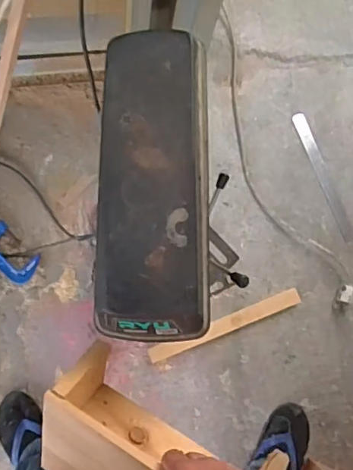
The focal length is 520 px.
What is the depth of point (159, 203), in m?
0.605
